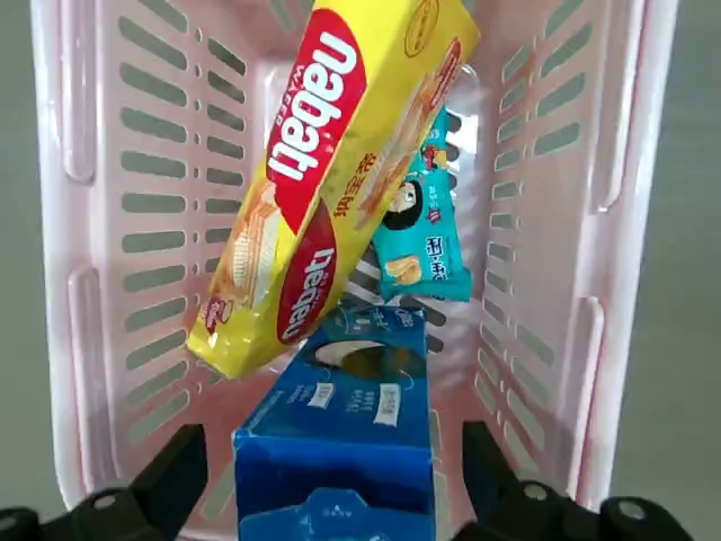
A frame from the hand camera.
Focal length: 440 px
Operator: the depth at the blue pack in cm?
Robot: about 12.8 cm
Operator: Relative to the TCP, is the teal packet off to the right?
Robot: yes
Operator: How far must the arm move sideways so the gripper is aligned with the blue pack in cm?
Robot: right 0.2 cm
